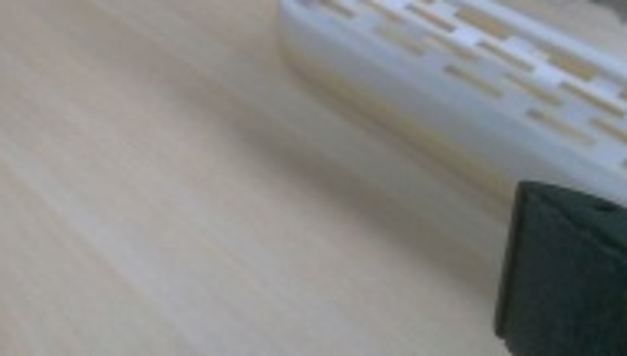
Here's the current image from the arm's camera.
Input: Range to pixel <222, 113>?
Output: Looks like 261 millimeters.
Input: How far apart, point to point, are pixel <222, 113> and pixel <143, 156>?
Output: About 34 millimeters apart.
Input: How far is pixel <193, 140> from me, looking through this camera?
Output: 251 millimeters from the camera.
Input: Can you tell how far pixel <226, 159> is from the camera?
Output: It's 246 millimeters away.
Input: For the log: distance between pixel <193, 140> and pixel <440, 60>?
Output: Just about 91 millimeters.
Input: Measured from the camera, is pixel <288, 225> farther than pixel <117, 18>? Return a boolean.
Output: false
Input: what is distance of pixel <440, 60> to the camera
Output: Close to 265 millimeters.
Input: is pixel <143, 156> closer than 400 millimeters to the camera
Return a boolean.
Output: true
